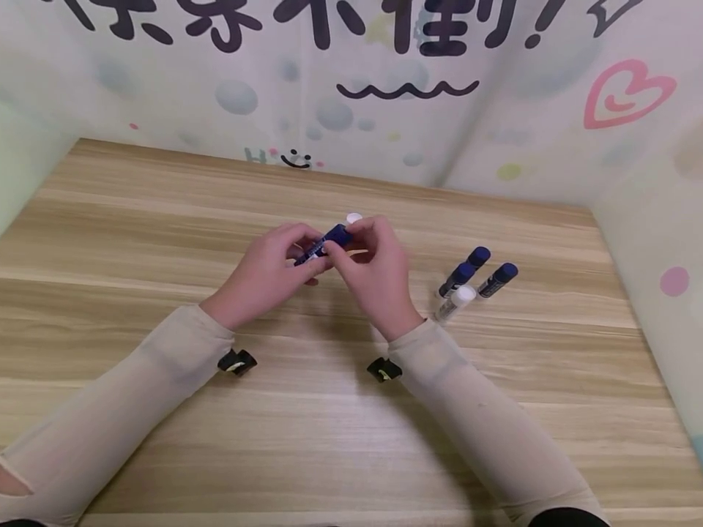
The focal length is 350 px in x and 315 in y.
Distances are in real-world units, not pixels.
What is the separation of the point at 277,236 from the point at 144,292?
24.1cm

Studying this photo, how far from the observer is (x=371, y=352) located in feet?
1.59

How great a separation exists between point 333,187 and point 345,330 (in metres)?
0.31

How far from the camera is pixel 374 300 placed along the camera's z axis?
0.37 metres

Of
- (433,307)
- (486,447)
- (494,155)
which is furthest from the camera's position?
(494,155)

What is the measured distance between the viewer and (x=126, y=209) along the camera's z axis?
1.889 ft

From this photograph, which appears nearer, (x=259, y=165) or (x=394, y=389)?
(x=394, y=389)

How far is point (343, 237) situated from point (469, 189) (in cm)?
39.5

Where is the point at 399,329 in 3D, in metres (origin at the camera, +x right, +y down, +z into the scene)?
(0.052, 0.078, 0.372)

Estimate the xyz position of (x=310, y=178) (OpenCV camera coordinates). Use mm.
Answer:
(-76, -179, 670)

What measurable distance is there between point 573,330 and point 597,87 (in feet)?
1.38

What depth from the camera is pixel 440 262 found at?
1.956 ft

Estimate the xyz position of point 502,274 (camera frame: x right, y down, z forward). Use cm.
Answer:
(22.1, 1.7, 49.7)

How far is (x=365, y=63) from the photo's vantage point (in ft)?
1.54

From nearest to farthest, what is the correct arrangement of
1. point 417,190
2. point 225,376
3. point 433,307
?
point 225,376 → point 433,307 → point 417,190

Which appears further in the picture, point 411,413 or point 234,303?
point 411,413

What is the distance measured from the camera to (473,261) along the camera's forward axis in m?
0.51

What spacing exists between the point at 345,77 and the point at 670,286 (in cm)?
61.3

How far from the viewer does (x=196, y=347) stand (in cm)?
34.7

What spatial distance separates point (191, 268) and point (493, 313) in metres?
0.47

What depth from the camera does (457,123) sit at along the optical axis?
1.829 feet

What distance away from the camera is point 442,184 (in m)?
0.69
